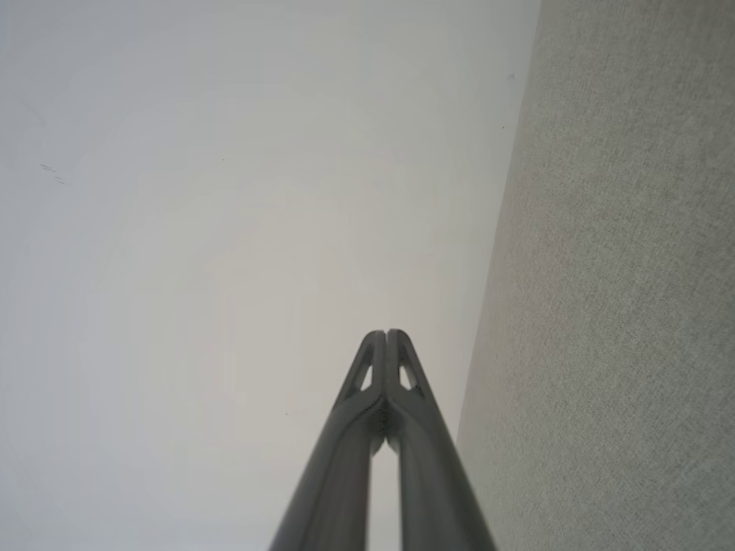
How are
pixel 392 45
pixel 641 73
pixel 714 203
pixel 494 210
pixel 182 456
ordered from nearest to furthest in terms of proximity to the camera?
1. pixel 714 203
2. pixel 641 73
3. pixel 392 45
4. pixel 494 210
5. pixel 182 456

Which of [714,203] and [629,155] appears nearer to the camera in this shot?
[714,203]

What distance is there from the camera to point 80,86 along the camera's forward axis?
0.449m

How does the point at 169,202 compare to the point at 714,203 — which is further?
the point at 169,202

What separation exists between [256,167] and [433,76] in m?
0.265

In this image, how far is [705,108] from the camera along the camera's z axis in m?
0.131

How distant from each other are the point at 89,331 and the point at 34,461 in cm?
31.8

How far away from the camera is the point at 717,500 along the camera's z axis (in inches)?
5.04

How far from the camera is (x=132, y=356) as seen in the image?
614 millimetres

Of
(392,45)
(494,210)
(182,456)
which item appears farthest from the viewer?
(182,456)

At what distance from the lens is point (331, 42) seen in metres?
0.479

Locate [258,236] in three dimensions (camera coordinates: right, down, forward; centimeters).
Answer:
(-15.4, -5.5, 54.9)

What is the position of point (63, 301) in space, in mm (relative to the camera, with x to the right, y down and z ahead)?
(-445, 38, 567)

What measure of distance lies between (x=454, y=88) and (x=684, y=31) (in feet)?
1.294

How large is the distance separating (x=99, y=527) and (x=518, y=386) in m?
0.910

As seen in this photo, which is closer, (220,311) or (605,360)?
(605,360)

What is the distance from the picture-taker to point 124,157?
0.491m

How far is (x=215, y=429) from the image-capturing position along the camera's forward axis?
27.25 inches

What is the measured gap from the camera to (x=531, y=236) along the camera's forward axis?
0.280m

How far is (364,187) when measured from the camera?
53.1 cm

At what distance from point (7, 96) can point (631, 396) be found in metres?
0.671

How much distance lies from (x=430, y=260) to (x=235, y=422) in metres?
0.454

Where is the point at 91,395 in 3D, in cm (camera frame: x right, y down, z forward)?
(-45.6, 19.9, 63.8)
